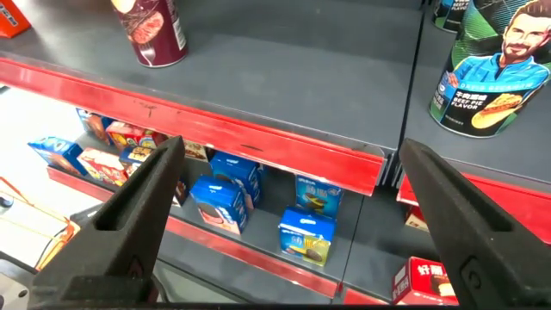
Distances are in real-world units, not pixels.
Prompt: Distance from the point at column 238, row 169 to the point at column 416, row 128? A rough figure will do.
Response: 15 inches

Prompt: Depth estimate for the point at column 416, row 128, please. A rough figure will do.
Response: 10 inches

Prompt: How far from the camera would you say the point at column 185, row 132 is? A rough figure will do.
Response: 13 inches

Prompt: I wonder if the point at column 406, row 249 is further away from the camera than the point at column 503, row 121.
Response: yes

